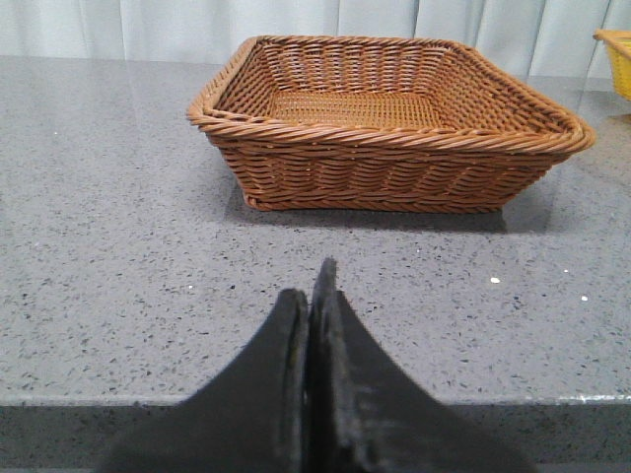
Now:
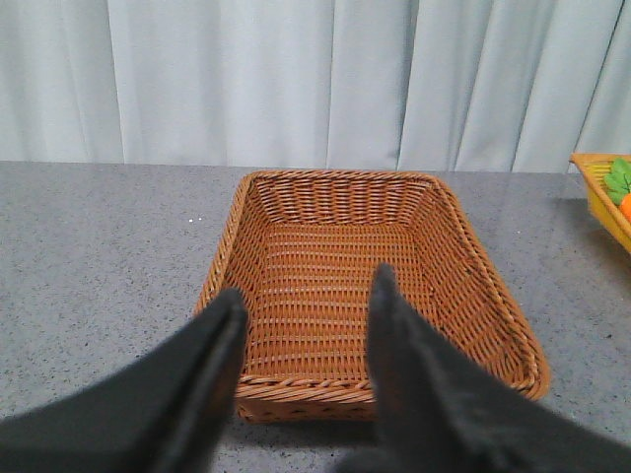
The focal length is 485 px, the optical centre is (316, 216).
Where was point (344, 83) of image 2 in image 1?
out of view
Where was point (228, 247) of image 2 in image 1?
[234, 67]
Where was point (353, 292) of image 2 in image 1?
hidden
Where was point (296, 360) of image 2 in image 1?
hidden
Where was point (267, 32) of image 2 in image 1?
out of view
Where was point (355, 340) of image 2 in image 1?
hidden
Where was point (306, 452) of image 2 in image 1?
[322, 230]
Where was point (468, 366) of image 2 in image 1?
on the gripper
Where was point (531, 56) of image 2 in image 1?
out of view
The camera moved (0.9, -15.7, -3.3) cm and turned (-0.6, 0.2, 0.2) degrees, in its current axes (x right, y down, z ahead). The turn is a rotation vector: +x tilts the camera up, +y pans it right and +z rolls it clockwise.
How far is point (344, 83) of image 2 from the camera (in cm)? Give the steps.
In image 1: out of view, so can't triangulate
Estimated depth ≈ 68.2 cm
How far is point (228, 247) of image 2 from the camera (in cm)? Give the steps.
In image 1: (234, 67)
Lens distortion: small
With the camera's turn undone = (234, 67) rotated by (0.6, -0.2, -0.2) degrees = (231, 62)
Disparity in y = 62 − 247 = -185 px
Pixels from centre = 62 − 216 = -154 px
Depth = (focal length × move down − pixels from centre × move ahead) / disparity = (485 × (-15.7) − (-154) × (-3.3)) / (-185) = (-7614.5 − 508.2) / (-185) = -8122.7 / (-185) = 43.9 cm
